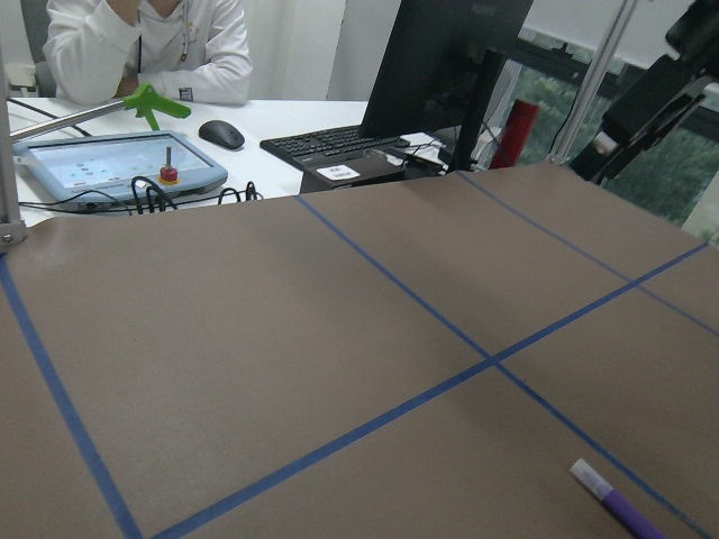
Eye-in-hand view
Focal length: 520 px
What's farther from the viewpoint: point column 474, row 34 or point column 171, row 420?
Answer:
point column 474, row 34
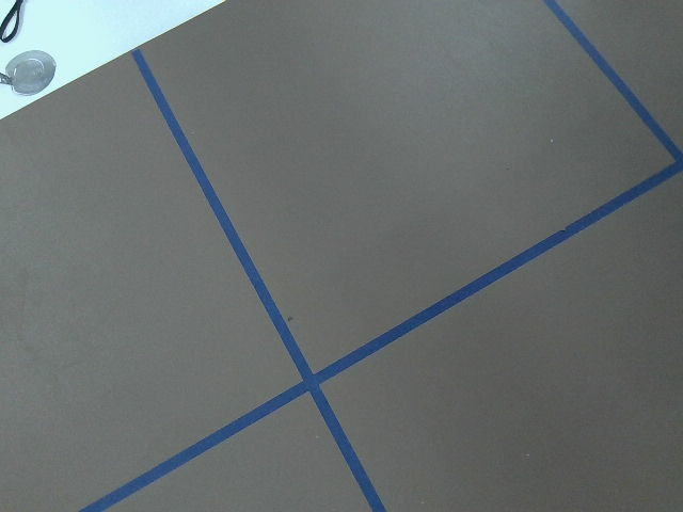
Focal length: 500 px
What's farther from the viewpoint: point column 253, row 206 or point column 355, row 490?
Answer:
point column 253, row 206
